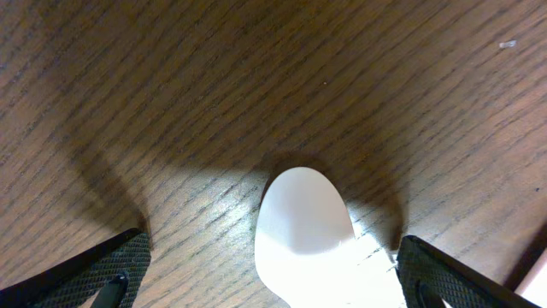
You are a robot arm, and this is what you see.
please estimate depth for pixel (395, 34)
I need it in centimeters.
7.4 centimeters

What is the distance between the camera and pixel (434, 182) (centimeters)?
9.0 centimeters

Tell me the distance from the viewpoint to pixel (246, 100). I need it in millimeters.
81 millimeters

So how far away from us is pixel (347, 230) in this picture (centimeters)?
9.3 centimeters

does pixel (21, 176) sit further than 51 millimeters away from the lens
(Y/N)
Y

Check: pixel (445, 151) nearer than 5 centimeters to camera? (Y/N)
N

